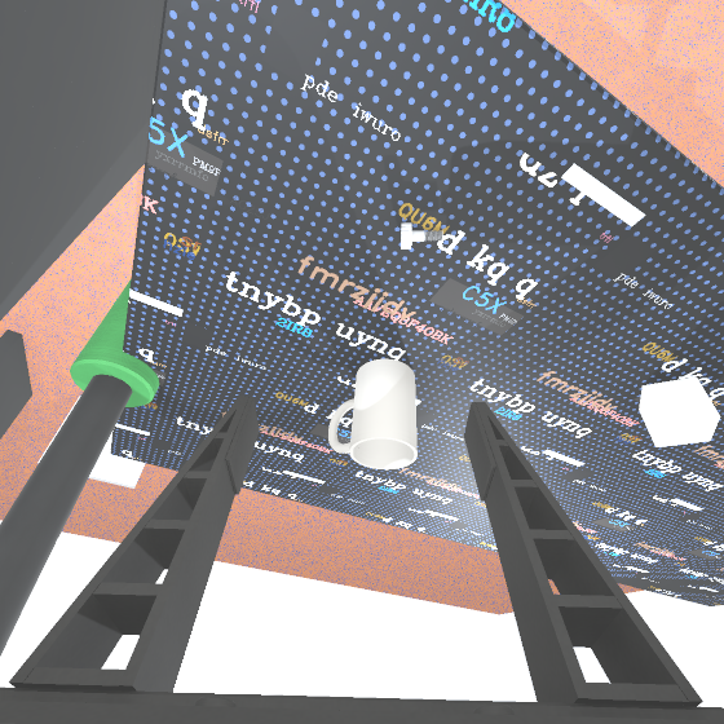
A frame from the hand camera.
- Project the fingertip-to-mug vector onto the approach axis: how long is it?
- roughly 19.7 cm
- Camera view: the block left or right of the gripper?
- right
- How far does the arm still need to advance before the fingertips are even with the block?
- roughly 22.1 cm
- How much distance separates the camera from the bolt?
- roughly 30.4 cm
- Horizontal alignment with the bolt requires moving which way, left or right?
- right
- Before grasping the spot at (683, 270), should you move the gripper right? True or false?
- true
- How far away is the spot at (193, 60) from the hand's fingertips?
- roughly 24.8 cm
